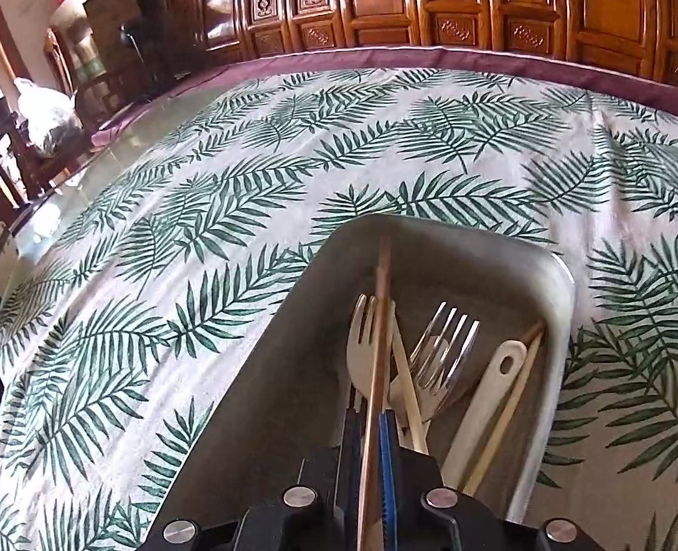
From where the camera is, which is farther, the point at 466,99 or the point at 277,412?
the point at 466,99

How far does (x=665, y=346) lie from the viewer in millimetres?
162

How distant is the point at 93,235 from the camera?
15.90 inches

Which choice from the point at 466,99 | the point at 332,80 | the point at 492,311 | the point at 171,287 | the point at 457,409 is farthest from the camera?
the point at 332,80

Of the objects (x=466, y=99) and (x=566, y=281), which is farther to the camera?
(x=466, y=99)

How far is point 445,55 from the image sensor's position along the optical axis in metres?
0.900

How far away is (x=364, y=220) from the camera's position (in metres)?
0.200

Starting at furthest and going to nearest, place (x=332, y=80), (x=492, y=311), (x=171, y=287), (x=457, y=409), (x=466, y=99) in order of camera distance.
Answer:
(x=332, y=80) > (x=466, y=99) > (x=171, y=287) > (x=492, y=311) > (x=457, y=409)

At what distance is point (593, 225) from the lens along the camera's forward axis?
9.36 inches

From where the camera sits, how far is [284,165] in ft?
1.232

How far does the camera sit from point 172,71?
4.840ft

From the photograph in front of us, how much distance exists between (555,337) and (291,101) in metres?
0.481

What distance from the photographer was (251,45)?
4.337 ft

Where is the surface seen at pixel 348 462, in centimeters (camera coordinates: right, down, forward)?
(0.2, 4.7, 8.9)

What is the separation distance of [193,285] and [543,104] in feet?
1.397

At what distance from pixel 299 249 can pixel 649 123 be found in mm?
450

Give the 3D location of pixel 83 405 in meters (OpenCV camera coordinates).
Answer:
(-0.194, 0.088, 0.229)

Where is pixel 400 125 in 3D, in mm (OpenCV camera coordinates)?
(62, -163, 387)

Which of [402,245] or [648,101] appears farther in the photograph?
[648,101]

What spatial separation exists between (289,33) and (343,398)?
1.431 meters

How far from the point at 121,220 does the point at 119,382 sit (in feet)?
0.786

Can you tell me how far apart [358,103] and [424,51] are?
0.683 m

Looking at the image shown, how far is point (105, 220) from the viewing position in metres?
0.417
